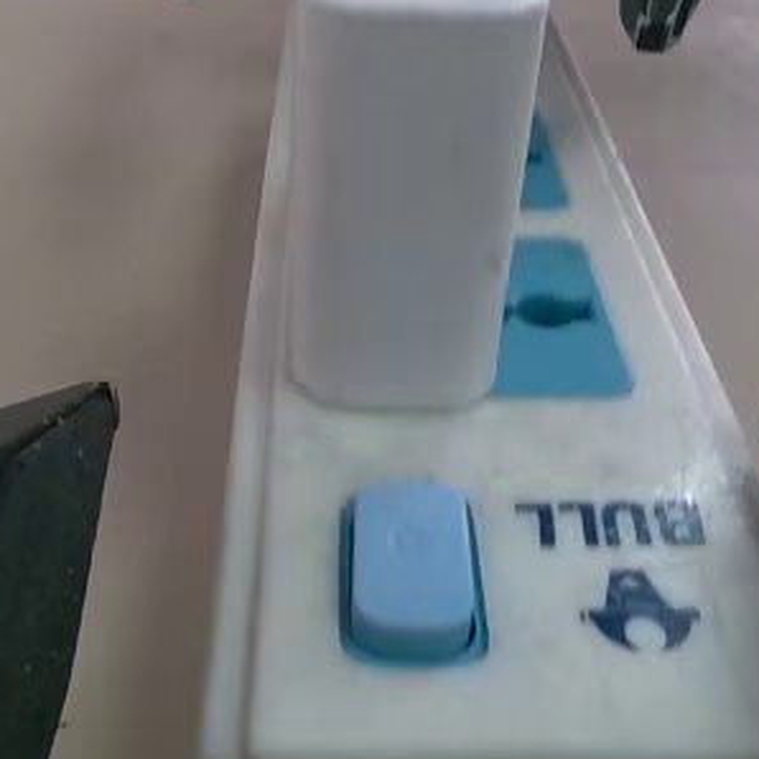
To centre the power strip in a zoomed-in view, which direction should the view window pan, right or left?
right
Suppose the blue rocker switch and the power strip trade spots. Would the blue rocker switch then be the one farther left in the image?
no
